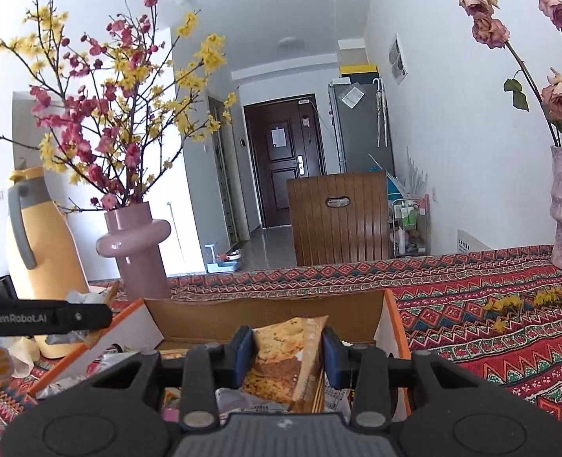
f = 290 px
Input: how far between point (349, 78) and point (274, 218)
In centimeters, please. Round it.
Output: 270 cm
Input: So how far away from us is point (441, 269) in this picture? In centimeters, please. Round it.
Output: 49 cm
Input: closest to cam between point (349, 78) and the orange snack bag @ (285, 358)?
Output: the orange snack bag @ (285, 358)
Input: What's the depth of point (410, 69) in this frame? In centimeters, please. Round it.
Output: 164 cm
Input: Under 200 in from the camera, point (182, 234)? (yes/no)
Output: yes
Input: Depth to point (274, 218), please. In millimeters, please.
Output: 4878 mm
